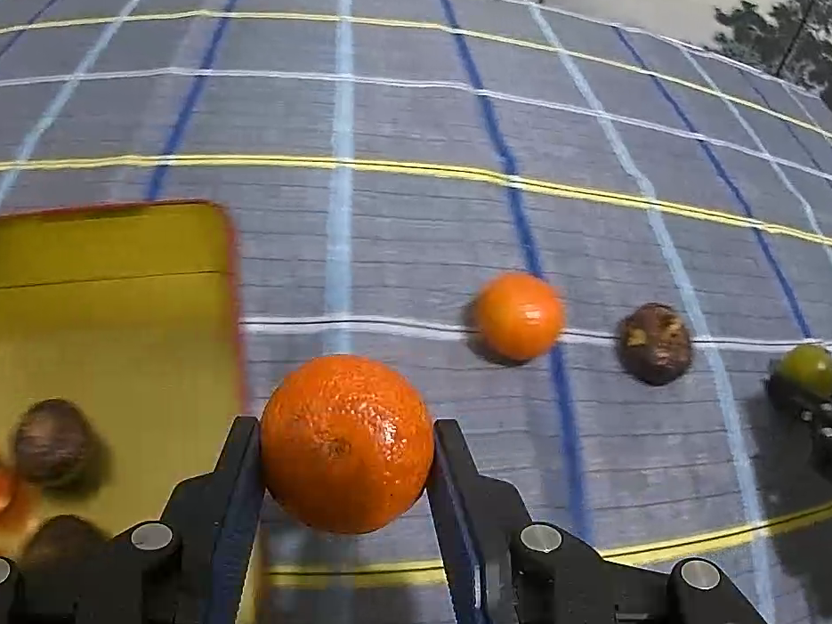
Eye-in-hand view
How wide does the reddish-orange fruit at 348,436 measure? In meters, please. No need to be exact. 0.03
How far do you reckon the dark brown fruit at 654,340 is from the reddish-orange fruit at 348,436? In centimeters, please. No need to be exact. 19
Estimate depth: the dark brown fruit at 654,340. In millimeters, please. 227
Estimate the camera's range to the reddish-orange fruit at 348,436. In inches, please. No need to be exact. 4
